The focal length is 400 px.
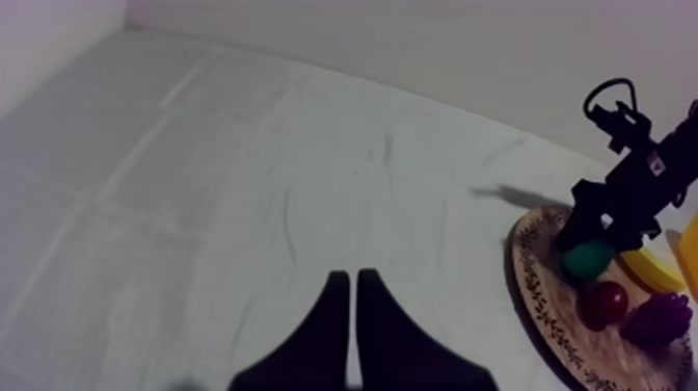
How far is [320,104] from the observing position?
55.9cm

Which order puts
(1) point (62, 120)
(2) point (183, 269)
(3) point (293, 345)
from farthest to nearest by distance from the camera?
(1) point (62, 120), (2) point (183, 269), (3) point (293, 345)

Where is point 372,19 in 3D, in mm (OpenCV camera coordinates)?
(38, -290, 603)

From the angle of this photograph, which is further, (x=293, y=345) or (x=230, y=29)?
(x=230, y=29)

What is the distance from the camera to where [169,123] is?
44.3 centimetres

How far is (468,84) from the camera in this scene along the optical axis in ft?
2.160

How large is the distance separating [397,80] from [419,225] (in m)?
0.336

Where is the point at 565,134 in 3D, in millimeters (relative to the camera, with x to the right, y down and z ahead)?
(422, -125, 695)

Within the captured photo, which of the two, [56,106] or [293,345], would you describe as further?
[56,106]

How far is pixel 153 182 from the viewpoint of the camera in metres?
0.370

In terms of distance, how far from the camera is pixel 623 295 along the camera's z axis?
0.344 m

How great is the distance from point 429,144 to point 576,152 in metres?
0.384

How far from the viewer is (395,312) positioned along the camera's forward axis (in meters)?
0.098

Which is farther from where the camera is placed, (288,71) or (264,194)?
(288,71)

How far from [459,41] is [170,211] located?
1.687ft

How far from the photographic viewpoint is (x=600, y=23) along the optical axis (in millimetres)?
541

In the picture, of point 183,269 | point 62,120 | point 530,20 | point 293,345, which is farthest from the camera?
point 530,20

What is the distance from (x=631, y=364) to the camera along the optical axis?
33.1 centimetres

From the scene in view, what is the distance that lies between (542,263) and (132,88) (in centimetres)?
56.2

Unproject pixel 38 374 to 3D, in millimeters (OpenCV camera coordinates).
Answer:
(-229, 130, 210)

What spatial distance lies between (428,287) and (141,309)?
253 millimetres

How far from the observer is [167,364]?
0.253m

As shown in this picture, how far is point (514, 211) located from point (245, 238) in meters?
0.333
